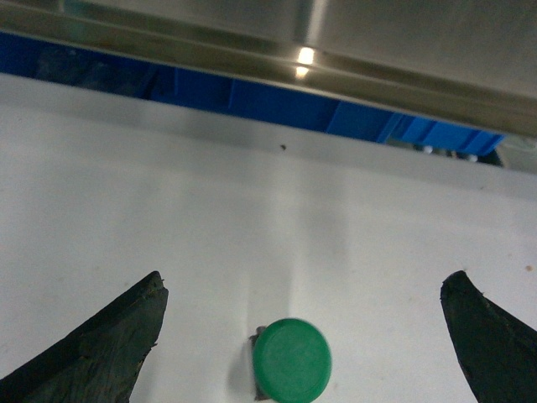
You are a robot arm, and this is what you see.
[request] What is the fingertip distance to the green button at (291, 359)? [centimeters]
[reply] 7.1 centimeters
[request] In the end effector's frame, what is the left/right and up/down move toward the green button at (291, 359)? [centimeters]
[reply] 0.2 centimeters left, 6.7 centimeters down
